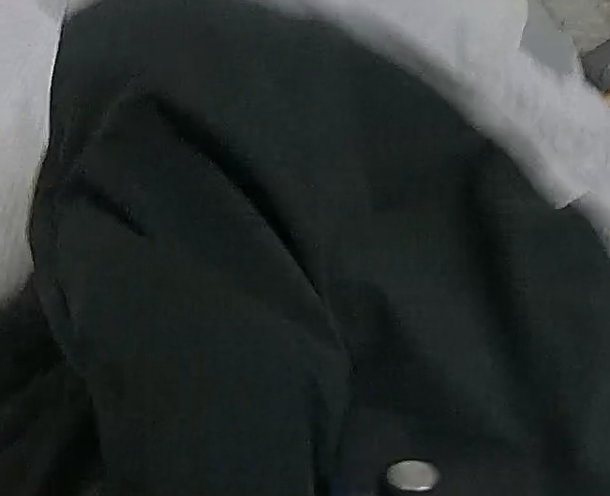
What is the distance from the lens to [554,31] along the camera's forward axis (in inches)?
38.95

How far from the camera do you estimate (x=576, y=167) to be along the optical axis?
0.864m

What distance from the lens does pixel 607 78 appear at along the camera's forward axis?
1.426 metres

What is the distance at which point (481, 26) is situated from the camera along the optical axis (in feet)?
2.402
